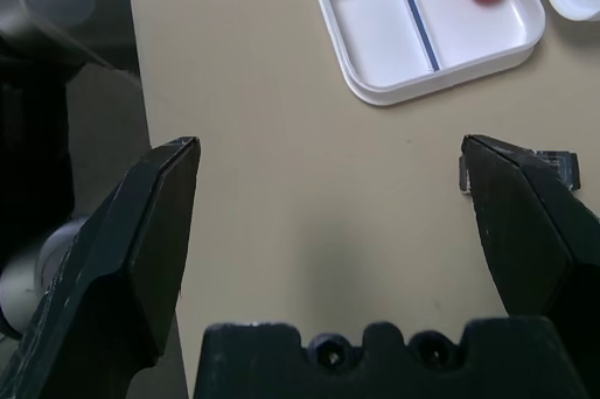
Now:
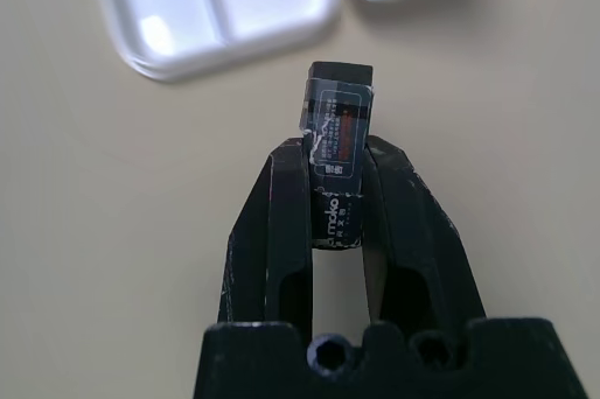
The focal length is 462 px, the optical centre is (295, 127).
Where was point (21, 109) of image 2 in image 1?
[269, 130]
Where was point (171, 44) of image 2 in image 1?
[389, 75]
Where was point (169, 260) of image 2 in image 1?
[391, 264]
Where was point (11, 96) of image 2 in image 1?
[261, 120]
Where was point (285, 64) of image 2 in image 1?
[493, 89]
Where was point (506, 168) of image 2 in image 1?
out of view
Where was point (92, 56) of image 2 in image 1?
[323, 87]
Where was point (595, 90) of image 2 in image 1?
out of view
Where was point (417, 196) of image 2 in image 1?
on the gripper
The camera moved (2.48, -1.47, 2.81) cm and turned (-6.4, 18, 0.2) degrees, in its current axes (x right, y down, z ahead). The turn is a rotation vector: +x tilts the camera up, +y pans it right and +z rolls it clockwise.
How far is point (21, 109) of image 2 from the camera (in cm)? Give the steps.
Match in image 1: (269, 130)
Lens distortion: small
Without the rotation = (269, 130) rotated by (6.4, -18, -0.2) degrees = (115, 76)
Shift in x = 115 - 21 = 94 px
Pixels from centre = 115 - 295 = -180 px
Depth = (focal length * move right - pixels from centre * move ahead) / shift = (462 * 2.48 - (-180) * 2.81) / 94 = (1145.76 - (-505.8)) / 94 = 1651.56 / 94 = 17.6 cm
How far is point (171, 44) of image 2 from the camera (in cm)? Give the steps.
Match in image 1: (389, 75)
Lens distortion: small
Without the rotation = (389, 75) rotated by (6.4, -18, -0.2) degrees = (242, 22)
Shift in x = 242 - 171 = 71 px
Pixels from centre = 242 - 295 = -53 px
Depth = (focal length * move right - pixels from centre * move ahead) / shift = (462 * 2.48 - (-53) * 2.81) / 71 = (1145.76 - (-148.93)) / 71 = 1294.69 / 71 = 18.2 cm
